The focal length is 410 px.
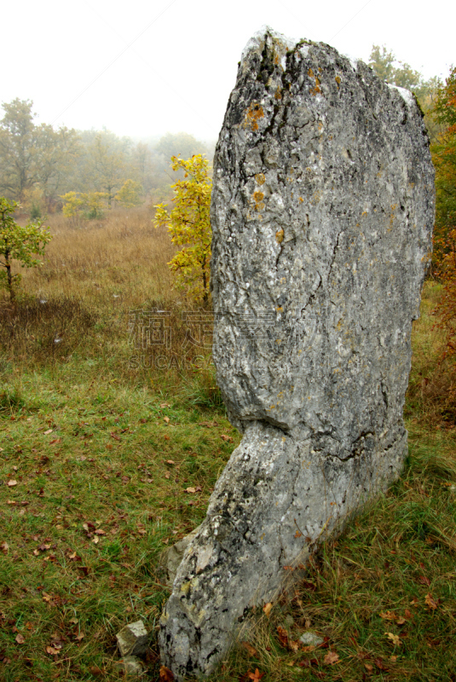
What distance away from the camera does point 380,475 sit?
2.75 m

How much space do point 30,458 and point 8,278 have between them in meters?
4.49

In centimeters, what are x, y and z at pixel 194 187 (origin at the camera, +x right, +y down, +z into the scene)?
(-45, -207, 556)

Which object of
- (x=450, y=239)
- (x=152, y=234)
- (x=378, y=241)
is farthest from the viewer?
(x=152, y=234)

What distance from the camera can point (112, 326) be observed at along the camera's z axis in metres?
6.20

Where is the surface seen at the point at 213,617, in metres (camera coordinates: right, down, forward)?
(-0.07, 1.26, 1.87)

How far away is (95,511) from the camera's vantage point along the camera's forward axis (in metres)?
3.00

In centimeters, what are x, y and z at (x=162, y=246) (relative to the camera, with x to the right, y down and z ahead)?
(-170, -243, 1062)

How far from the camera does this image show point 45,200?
84.0 ft

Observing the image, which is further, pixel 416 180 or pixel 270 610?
pixel 416 180

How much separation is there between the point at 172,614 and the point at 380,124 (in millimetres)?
2857

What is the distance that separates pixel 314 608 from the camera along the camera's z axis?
2053mm

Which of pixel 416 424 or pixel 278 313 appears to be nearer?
pixel 278 313

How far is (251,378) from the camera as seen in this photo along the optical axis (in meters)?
2.04

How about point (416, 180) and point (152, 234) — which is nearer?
point (416, 180)

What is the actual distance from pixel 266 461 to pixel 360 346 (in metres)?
0.93

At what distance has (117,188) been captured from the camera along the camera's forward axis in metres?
28.7

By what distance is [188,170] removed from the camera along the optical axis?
5723 mm

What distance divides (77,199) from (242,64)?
63.9 ft

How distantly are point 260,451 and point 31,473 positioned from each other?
7.17 ft

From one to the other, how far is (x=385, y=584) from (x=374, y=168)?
2288mm

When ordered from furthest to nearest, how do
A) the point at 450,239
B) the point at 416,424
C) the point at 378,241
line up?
the point at 450,239, the point at 416,424, the point at 378,241

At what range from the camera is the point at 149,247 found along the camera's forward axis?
10602 millimetres
